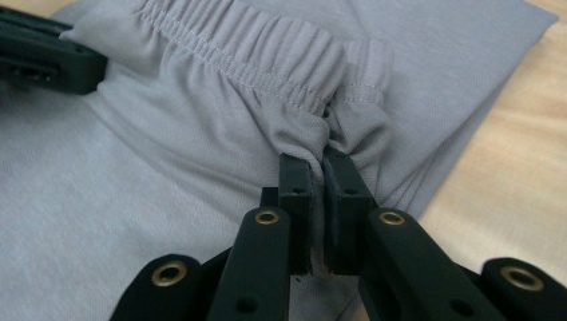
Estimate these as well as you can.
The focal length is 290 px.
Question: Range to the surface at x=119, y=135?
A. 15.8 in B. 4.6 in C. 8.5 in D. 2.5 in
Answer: B. 4.6 in

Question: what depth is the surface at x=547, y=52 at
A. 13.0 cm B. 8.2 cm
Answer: A. 13.0 cm

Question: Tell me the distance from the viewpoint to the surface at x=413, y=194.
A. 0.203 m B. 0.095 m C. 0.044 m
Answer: B. 0.095 m

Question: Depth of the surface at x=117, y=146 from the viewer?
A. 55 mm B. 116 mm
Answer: B. 116 mm

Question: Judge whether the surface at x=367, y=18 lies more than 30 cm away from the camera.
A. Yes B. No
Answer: B. No

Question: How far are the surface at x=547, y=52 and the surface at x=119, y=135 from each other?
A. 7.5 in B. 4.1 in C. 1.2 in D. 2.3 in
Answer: A. 7.5 in

